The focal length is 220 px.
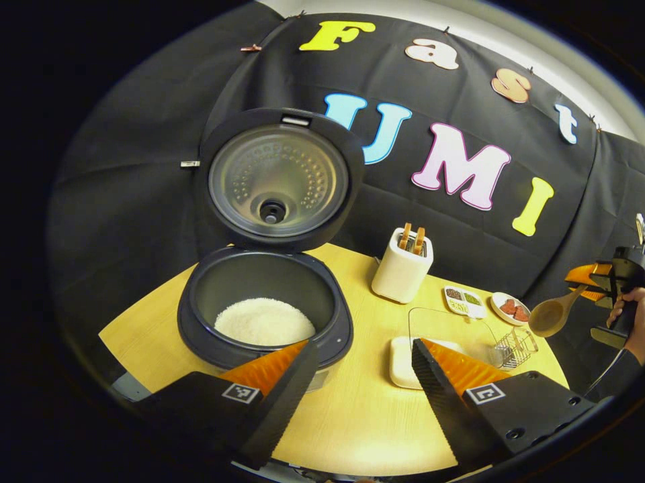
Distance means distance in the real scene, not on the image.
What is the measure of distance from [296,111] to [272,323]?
0.34 metres

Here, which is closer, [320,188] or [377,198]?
[320,188]

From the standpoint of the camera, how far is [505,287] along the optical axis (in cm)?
72.8

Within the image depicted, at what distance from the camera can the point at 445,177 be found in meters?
0.66

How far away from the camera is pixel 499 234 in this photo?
664mm

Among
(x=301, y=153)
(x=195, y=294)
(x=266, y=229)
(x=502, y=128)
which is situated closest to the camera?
(x=195, y=294)

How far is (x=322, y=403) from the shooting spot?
0.24 m

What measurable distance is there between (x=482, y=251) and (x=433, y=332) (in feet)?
1.73

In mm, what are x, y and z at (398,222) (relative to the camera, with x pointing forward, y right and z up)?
(769, 282, 84)

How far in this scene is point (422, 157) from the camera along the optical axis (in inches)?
26.07

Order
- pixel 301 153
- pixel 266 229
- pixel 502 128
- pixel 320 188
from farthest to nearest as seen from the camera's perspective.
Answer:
pixel 502 128
pixel 266 229
pixel 320 188
pixel 301 153

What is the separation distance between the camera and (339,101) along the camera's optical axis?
25.90 inches

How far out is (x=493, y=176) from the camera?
0.59m

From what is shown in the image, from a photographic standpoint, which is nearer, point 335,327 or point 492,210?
point 335,327

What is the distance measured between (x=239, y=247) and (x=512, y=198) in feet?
3.13

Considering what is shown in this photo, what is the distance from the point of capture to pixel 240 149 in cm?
24.4

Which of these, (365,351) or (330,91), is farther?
(330,91)

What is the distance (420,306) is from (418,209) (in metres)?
0.41

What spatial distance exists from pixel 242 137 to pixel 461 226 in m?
0.80

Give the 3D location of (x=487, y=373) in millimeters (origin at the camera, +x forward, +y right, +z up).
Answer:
(63, 78, -77)

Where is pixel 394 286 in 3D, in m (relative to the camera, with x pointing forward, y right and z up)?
(0.519, 0.183, -0.134)

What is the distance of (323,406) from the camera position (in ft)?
0.77

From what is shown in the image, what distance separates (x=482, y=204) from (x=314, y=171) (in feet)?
2.35
